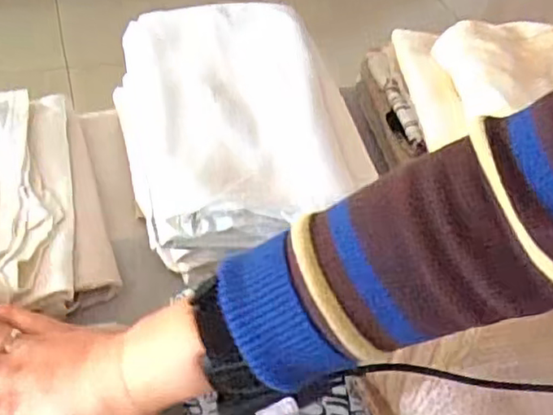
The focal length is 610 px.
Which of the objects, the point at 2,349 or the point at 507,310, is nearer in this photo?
the point at 507,310

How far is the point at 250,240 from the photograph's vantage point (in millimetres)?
485

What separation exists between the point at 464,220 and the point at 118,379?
0.676 feet

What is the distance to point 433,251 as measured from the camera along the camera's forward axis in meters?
0.295

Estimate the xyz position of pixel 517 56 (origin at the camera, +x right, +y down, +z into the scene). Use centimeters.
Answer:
(23.0, -14.4, 59.3)

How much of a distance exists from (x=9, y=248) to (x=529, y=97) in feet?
1.479

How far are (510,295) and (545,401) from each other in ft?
0.535

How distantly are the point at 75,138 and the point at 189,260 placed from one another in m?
0.178

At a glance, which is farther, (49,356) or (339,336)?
(49,356)

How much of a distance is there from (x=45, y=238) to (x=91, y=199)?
61 mm

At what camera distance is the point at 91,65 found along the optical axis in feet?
4.586

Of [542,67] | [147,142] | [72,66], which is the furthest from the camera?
[72,66]

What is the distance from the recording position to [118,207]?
1.796ft

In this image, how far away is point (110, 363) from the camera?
350mm

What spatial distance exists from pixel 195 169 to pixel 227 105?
0.089 meters

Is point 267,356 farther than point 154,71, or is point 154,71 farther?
point 154,71

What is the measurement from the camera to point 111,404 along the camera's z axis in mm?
341

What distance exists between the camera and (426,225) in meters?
0.296

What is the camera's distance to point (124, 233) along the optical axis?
532 millimetres

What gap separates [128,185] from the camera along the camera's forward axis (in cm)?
56.4

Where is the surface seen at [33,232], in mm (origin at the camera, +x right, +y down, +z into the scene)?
(-196, 20, 490)

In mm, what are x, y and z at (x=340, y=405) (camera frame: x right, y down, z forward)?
(45, 139, 436)

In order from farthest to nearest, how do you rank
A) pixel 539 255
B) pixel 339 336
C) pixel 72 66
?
pixel 72 66 → pixel 339 336 → pixel 539 255
